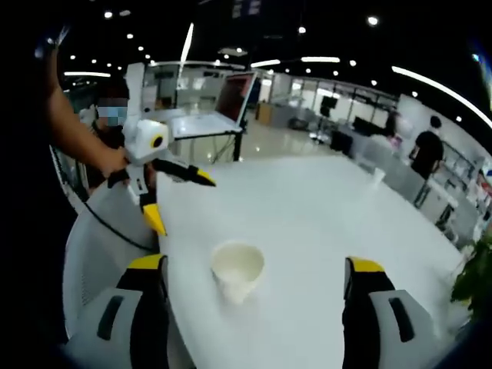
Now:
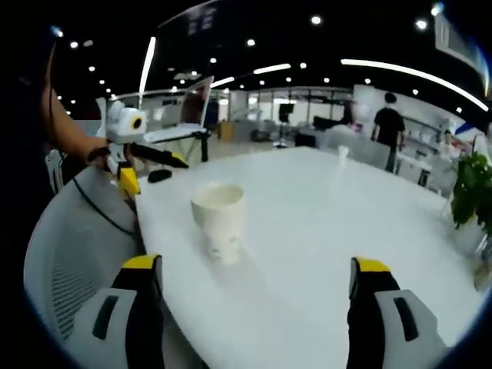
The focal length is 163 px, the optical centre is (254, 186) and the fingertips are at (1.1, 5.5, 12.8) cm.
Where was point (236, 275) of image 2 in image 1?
[245, 314]
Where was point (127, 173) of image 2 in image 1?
[150, 211]
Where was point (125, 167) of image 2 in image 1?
[148, 203]
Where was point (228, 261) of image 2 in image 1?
[239, 300]
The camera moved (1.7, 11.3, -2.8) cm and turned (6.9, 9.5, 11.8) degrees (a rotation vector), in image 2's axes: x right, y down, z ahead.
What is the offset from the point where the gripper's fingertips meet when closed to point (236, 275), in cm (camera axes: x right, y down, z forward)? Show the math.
In image 1: (245, 314)
Lens distortion: too large to triangulate
Depth by eye ≈ 21.4 cm
Right of the camera ≈ -2.7 cm
Down from the camera ≈ 13.2 cm
From the fingertips = (right, down, depth) - fingertips = (-2.7, 13.2, 21.4) - (1.1, 5.5, 12.8) = (-3.8, 7.7, 8.6) cm
Between the fingers? no
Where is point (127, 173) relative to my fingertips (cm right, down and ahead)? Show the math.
In image 1: (150, 211)
Lens distortion: too large to triangulate
Depth by eye ≈ 18.2 cm
Right of the camera ≈ -18.4 cm
Down from the camera ≈ -1.9 cm
From the fingertips = (right, down, depth) - fingertips = (-18.4, -1.9, 18.2) - (1.1, 5.5, 12.8) = (-19.5, -7.4, 5.4) cm
Between the fingers? no
